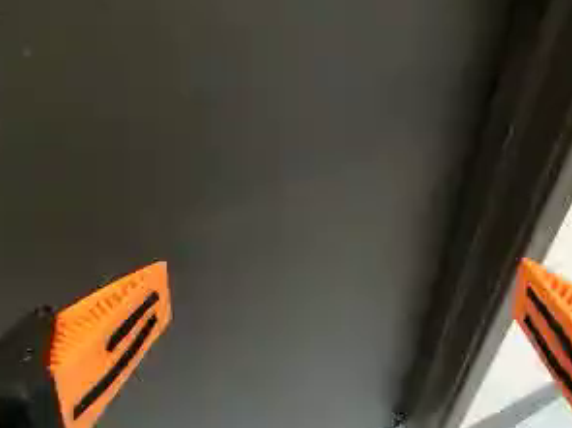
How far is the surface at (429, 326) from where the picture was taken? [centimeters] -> 65.9
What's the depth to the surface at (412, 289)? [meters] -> 0.579
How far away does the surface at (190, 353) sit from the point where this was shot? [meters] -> 0.494
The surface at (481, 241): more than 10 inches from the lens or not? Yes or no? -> yes
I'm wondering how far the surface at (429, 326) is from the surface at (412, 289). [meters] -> 0.113
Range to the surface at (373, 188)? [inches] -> 16.5
